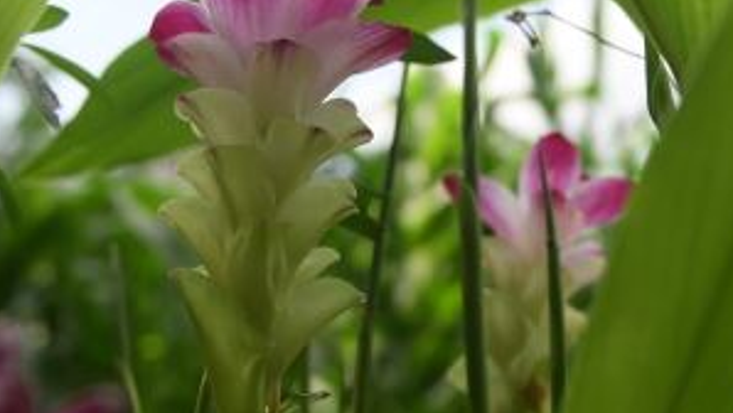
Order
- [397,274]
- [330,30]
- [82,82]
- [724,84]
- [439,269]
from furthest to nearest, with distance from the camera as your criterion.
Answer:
[439,269], [397,274], [82,82], [330,30], [724,84]

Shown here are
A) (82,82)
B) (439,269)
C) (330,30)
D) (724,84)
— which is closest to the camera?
(724,84)

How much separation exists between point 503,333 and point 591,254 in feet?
0.15

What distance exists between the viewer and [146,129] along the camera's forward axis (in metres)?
0.48

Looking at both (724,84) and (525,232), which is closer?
(724,84)

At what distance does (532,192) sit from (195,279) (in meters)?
0.16

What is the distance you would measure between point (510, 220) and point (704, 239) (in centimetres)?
21

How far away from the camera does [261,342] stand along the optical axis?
31cm

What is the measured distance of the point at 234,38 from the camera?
32 cm

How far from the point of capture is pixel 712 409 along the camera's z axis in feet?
0.75

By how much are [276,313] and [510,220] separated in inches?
5.1

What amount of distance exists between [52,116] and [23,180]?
0.40 feet

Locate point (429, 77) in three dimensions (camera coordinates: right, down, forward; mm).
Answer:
(90, -185, 1894)

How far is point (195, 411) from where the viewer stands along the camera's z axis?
0.35 meters

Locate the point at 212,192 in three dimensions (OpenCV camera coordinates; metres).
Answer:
(-0.04, 0.00, 0.32)

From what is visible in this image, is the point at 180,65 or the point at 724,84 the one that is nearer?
the point at 724,84

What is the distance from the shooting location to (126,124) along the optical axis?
48cm

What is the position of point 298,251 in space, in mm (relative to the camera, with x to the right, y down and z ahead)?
(-16, 11, 324)

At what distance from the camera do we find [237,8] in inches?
12.4

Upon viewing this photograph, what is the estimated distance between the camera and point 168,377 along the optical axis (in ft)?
5.41

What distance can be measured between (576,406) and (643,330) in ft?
0.06

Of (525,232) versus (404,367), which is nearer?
(525,232)

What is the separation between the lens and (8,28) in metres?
0.32
